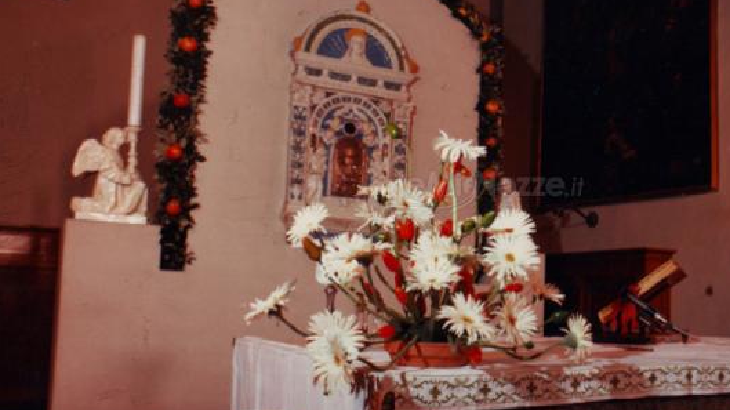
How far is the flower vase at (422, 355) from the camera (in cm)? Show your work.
Edge pixels: (386, 352), (469, 356)
Actual size ≈ 21.1 cm
Size in pixels = √((469 - 386)² + (356 - 352)²) = 83 px
Focal length ≈ 830 px
Distance = focal length × actual size / size in pixels = 830 × 21.1 / 83 = 211.0 cm
